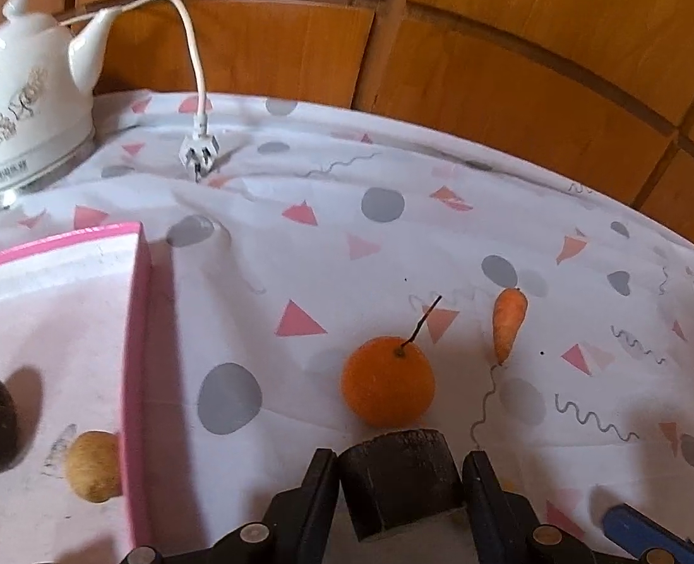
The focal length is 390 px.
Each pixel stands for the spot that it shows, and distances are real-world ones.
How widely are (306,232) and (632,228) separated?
41.2 centimetres

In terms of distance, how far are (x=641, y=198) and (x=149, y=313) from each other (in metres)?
0.571

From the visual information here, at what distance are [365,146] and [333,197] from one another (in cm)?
11.1

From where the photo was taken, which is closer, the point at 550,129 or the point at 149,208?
the point at 149,208

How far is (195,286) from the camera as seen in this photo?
19.5 cm

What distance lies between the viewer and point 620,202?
1.398 ft

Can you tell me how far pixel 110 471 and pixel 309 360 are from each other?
0.107 m

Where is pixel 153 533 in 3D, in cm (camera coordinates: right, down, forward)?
(-7.6, 8.7, 10.8)

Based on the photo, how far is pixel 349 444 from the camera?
0.153 meters

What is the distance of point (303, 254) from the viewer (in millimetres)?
245

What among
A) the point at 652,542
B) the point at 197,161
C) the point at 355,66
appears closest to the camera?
the point at 652,542

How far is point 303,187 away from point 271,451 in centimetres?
20.3

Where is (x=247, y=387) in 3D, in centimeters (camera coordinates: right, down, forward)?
(-4.2, 4.2, 15.4)

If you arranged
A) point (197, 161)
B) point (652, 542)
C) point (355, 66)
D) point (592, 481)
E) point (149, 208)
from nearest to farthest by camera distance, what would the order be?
point (652, 542), point (592, 481), point (149, 208), point (197, 161), point (355, 66)

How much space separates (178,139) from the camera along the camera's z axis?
34.5cm

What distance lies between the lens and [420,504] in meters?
0.089

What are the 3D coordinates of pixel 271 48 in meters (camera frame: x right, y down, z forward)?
(-0.086, -0.252, 0.356)

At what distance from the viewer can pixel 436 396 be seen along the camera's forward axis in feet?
0.607

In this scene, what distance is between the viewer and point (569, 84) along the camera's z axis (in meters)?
0.347

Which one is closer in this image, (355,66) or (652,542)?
(652,542)

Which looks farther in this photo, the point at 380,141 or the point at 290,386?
the point at 380,141

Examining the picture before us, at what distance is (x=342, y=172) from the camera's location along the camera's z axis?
13.01 inches

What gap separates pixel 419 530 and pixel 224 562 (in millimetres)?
97
